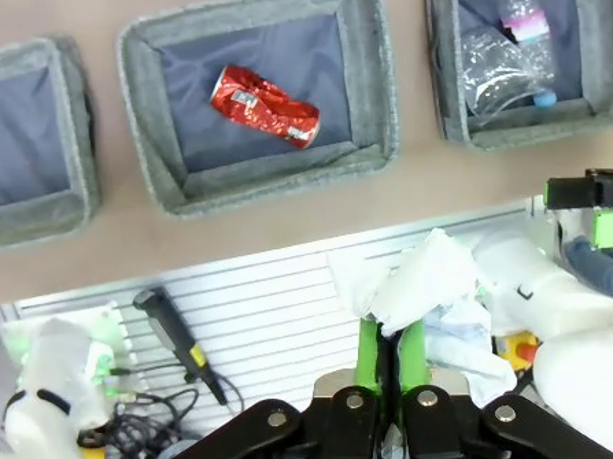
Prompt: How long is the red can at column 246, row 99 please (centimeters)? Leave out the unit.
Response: 12.3

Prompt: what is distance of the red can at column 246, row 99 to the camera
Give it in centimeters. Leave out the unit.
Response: 52.9

